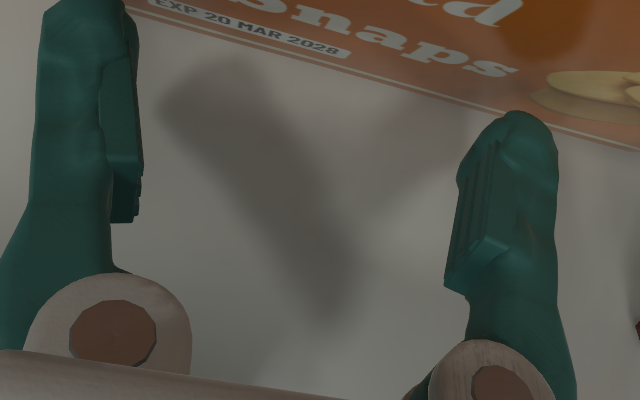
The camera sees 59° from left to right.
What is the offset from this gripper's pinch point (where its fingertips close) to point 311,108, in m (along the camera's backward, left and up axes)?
(-0.026, 0.001, 0.002)

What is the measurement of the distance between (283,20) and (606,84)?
0.065 meters

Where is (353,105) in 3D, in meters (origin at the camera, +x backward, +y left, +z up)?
(-0.149, -0.009, 0.025)

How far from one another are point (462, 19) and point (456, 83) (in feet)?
0.130

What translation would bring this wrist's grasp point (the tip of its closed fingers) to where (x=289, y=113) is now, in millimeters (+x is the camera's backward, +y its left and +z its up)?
(-25, 7, 0)

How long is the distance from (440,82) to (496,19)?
0.143ft

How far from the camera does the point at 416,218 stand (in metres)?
0.153

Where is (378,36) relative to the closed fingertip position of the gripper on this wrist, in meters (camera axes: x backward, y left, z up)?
(0.010, -0.013, 0.010)

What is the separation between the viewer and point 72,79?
0.091 metres

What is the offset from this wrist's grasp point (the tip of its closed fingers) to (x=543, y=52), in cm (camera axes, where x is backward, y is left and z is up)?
(2.0, -4.1, 0.4)

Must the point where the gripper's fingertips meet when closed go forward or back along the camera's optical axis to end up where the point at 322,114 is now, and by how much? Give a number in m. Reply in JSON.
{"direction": "forward", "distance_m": 0.026}

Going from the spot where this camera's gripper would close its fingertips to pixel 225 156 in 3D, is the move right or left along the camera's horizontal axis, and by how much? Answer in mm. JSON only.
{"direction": "left", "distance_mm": 23}

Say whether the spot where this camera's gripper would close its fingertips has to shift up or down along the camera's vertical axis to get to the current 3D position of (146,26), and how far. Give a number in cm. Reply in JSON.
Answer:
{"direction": "up", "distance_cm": 2.0}

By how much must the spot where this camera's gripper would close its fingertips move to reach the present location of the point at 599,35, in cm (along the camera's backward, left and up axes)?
(3.2, -4.5, 0.4)

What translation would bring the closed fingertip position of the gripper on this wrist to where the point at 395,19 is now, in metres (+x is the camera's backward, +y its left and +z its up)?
(0.021, -0.015, 0.010)

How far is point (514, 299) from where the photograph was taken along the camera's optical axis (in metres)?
0.090

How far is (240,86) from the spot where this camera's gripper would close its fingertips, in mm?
30

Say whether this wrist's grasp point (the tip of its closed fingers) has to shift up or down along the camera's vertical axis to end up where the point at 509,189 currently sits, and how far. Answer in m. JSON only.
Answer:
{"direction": "down", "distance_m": 0.020}

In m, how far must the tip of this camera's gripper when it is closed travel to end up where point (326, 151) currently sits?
0.029

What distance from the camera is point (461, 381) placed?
74 mm
